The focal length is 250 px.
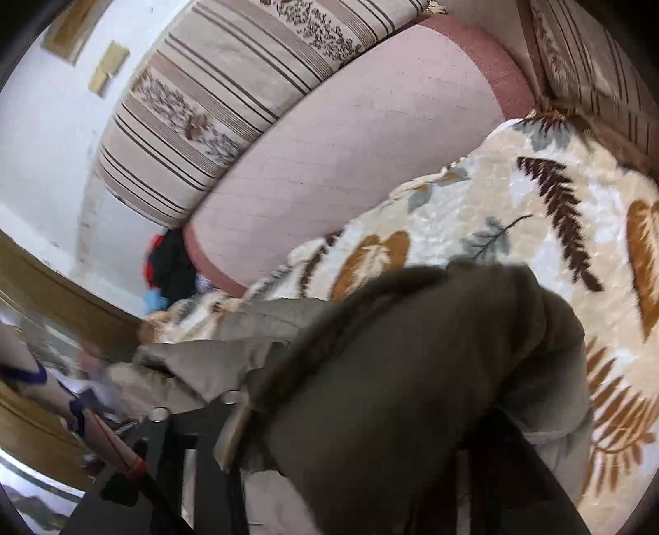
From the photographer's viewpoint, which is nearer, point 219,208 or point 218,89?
point 218,89

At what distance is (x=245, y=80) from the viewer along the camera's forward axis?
305 mm

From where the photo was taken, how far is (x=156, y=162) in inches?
15.02

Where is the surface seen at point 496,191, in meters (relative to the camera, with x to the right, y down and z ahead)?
(0.215, -0.116, 0.249)

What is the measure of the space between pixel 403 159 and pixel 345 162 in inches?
3.58

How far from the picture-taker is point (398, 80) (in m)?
0.271

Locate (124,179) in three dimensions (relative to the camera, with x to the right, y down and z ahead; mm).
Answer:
(-445, -231, 390)

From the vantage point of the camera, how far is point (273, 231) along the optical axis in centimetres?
45.1

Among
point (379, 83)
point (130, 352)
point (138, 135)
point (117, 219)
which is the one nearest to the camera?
point (379, 83)

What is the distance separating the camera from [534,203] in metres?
0.204

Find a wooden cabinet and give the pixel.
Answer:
(61, 312)

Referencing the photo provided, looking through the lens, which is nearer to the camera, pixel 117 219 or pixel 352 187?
pixel 352 187

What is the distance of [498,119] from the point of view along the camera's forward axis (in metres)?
0.263

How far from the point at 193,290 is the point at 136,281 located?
634 millimetres

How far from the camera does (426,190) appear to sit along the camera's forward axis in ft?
1.121

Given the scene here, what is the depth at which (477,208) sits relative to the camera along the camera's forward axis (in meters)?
0.263

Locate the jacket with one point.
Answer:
[412,370]

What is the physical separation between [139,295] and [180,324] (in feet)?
2.356

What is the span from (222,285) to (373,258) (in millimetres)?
387
